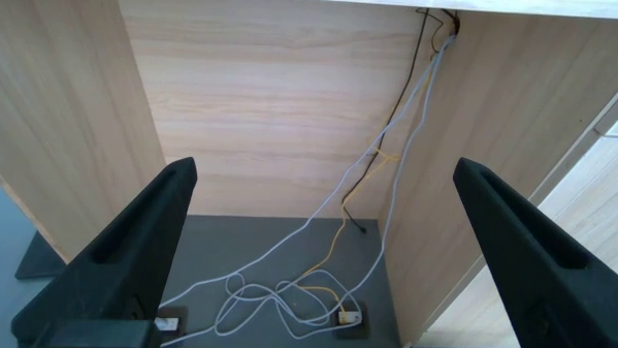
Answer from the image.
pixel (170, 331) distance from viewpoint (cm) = 96.7
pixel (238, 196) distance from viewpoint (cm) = 116.0
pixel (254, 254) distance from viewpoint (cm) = 112.8
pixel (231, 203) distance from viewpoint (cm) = 118.5
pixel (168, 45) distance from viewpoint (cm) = 80.2
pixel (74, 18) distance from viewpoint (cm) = 60.1
